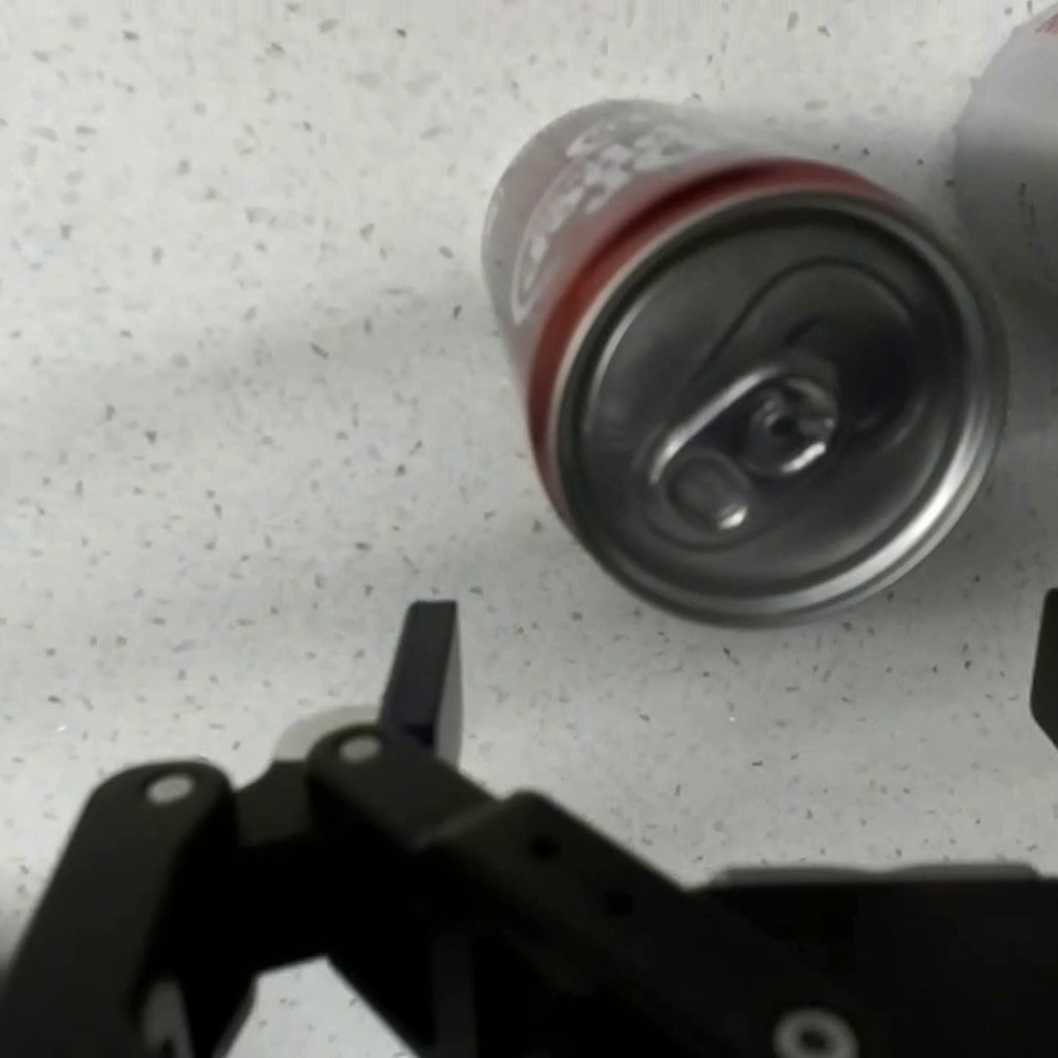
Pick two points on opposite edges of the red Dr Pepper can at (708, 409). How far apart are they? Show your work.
True span ≈ 5.4 cm
Edges: (635, 591), (811, 158)
Span in the image = √((811 − 635)² + (591 − 158)²) = 467 px
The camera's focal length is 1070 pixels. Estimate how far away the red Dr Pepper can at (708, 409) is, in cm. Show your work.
Distance from the camera = focal length × true span / span in the image = 1070 × 5.4 / 467 = 12.4 cm
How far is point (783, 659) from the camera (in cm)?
26.5
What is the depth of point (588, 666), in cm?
25.9
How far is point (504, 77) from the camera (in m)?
0.201
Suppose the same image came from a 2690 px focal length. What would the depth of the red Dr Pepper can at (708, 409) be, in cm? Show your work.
Distance from the camera = focal length × true span / span in the image = 2690 × 5.4 / 467 = 31.1 cm
